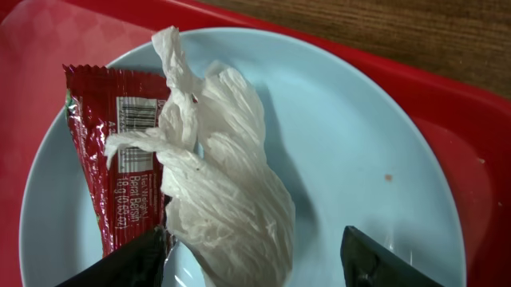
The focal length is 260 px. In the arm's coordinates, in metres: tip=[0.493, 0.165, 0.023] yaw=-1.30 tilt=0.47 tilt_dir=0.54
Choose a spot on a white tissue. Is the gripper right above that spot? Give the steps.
White tissue: at (231, 206)
Where the gripper would land: (252, 237)
Gap right in the picture ≈ -0.007 m
Gap up in the picture ≈ 0.012 m
Picture right, in the arm's axes = (cos(yaw), sin(yaw)) = (cos(-1.30), sin(-1.30)) = (0.267, -0.964)
Picture up, in the arm's axes = (-sin(yaw), cos(yaw)) = (0.964, 0.267)
Move = gap right * picture right + gap up * picture up = -0.007 * (0.267, -0.964) + 0.012 * (0.964, 0.267) = (0.010, 0.010) m
Goal = tip + move = (0.493, 0.165) + (0.010, 0.010) = (0.503, 0.175) m
Distance to move = sqrt(0.010^2 + 0.010^2) = 0.014 m
Lined up (within 0.02 m)? 0.014 < 0.02, so yes
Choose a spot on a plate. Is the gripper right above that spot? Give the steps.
Plate: at (352, 159)
Where the gripper would land: (252, 237)
Gap right in the picture ≈ 0.041 m
Gap up in the picture ≈ 0.028 m
Picture right, in the arm's axes = (cos(yaw), sin(yaw)) = (cos(-1.30), sin(-1.30)) = (0.267, -0.964)
Picture up, in the arm's axes = (-sin(yaw), cos(yaw)) = (0.964, 0.267)
Move = gap right * picture right + gap up * picture up = 0.041 * (0.267, -0.964) + 0.028 * (0.964, 0.267) = (0.038, -0.032) m
Goal = tip + move = (0.493, 0.165) + (0.038, -0.032) = (0.531, 0.133) m
Distance to move = sqrt(0.038^2 + (-0.032)^2) = 0.050 m
Lined up (within 0.02 m)? 0.050 >= 0.02, so no
